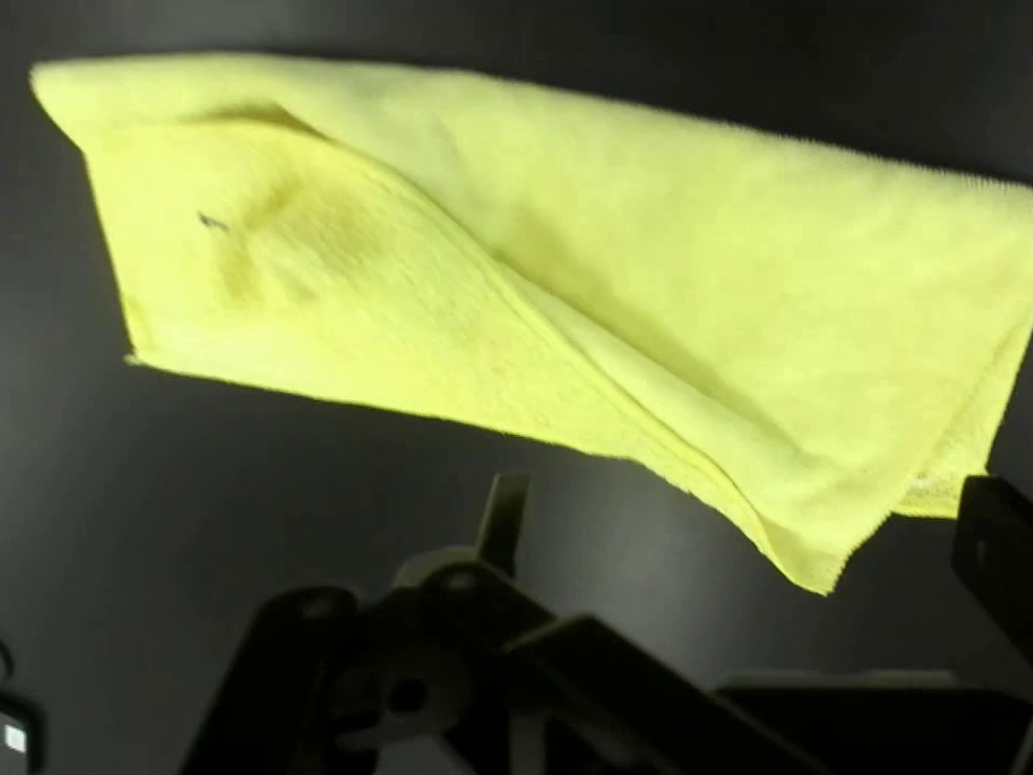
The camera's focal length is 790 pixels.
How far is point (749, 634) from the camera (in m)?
0.36
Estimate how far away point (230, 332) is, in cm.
34.1
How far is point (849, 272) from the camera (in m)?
0.27
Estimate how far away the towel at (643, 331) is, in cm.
31.0
